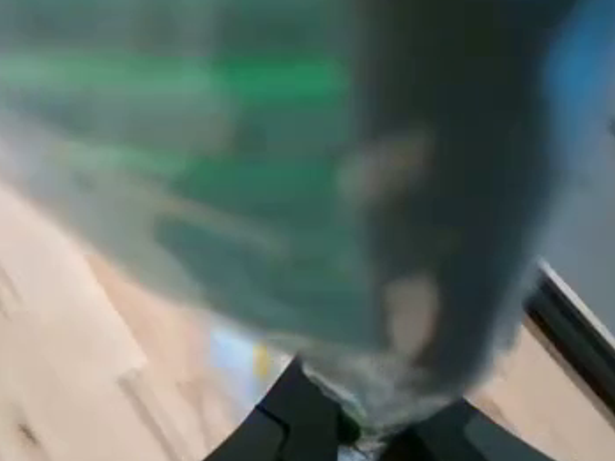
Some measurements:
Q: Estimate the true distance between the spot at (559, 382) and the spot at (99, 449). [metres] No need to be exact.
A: It comes to 0.29 metres.
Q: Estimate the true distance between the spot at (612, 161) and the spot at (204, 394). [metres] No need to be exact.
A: It comes to 1.75 metres.
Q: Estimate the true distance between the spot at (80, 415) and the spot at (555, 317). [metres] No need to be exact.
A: It comes to 0.30 metres.
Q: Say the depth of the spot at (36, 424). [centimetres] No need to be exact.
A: The spot at (36, 424) sits about 30 centimetres away.
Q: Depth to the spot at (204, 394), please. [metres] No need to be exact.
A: It's roughly 0.32 metres from the lens.
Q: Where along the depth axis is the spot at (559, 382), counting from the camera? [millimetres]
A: Looks like 371 millimetres.
